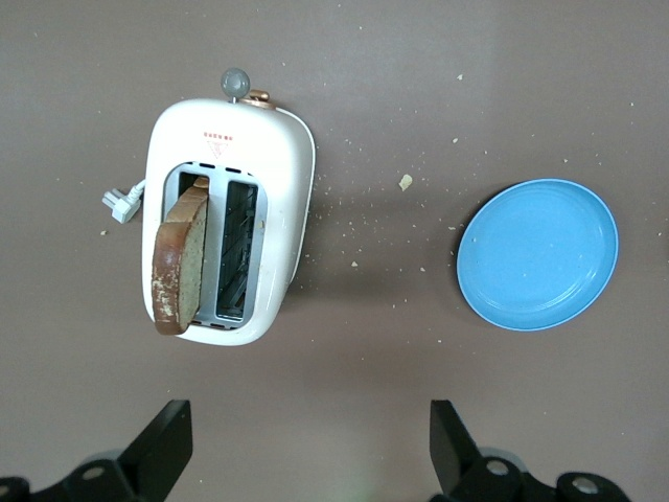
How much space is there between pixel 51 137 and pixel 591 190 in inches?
26.03

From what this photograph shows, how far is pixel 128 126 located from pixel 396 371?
1.553 ft

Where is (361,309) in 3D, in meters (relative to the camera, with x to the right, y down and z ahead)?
(0.031, 0.072, 0.548)

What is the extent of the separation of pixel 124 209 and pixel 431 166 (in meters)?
0.37

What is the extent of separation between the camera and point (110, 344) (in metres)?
0.57

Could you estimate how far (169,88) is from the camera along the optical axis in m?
0.47

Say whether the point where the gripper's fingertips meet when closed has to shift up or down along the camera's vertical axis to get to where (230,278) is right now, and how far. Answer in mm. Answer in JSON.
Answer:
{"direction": "up", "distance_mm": 40}

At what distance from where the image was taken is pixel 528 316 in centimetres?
53.8

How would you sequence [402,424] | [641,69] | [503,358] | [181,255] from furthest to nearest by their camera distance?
[402,424]
[503,358]
[641,69]
[181,255]

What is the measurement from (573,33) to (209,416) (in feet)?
2.25

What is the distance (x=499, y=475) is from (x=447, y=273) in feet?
1.46

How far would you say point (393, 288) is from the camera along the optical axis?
53.8cm

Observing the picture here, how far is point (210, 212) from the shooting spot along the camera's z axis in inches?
13.64

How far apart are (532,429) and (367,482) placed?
0.27 meters

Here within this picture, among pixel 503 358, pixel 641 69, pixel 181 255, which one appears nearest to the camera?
pixel 181 255

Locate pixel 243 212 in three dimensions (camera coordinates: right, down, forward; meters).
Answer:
(-0.091, -0.041, 0.390)

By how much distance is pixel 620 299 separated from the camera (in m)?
0.54

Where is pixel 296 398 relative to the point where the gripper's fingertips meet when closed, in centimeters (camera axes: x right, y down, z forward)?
(-5.1, 14.9, 43.1)

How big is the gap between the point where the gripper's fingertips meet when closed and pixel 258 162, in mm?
223

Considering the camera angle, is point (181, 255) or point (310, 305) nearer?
point (181, 255)

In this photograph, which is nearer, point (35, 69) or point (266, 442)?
point (35, 69)

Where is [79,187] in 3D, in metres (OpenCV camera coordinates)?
(-0.323, -0.085, 0.503)

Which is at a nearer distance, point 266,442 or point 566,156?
point 566,156

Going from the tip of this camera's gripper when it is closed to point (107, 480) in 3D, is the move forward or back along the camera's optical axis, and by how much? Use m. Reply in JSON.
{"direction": "back", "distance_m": 0.063}

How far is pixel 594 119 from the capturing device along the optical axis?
0.47 metres

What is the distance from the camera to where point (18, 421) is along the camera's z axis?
24.20 inches

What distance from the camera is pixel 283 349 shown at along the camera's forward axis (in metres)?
0.57
